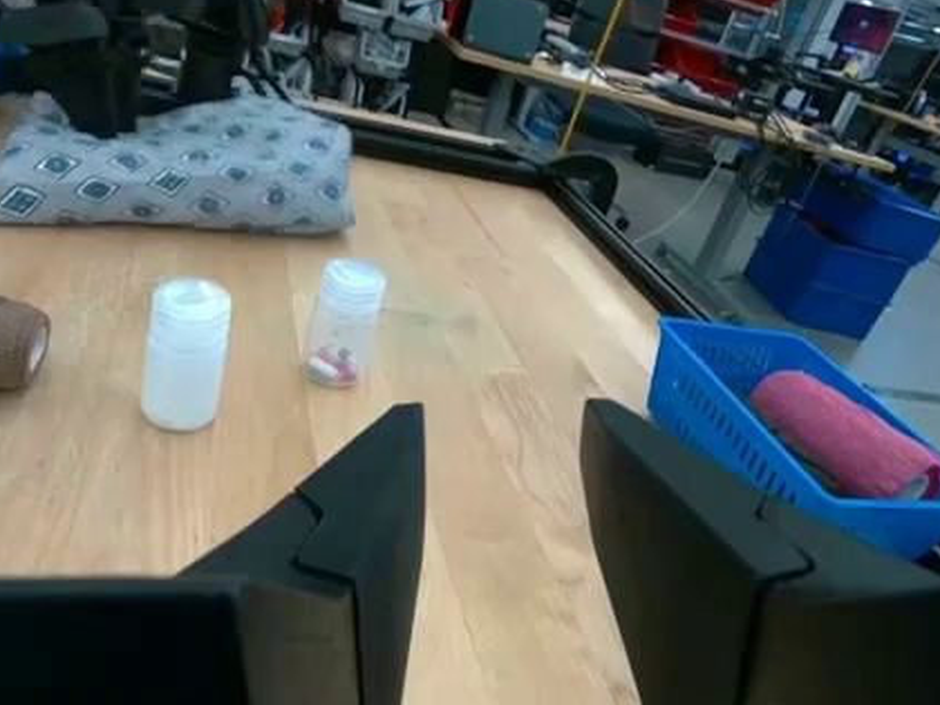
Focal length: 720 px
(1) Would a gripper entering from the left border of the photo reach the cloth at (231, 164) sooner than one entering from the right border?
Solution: yes
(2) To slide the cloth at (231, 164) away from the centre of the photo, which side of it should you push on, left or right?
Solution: right
